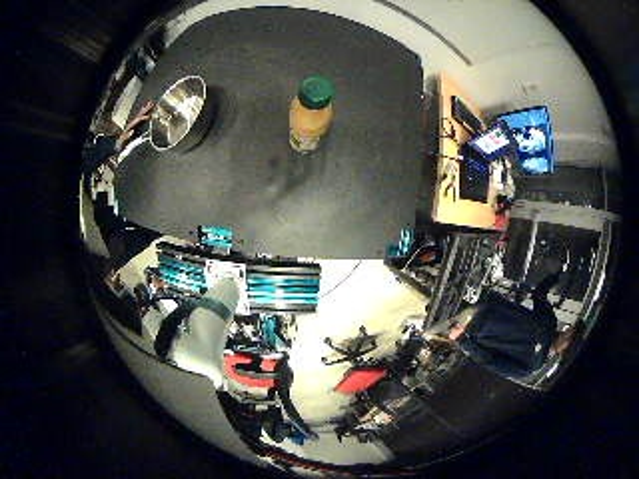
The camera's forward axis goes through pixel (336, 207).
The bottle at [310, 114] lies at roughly 189 millimetres from the camera.
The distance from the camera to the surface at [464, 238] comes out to 517 millimetres.
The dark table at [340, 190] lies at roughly 382 millimetres from the camera.
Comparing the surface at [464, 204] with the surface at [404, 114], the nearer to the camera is the surface at [404, 114].
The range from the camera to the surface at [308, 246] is 357 millimetres.
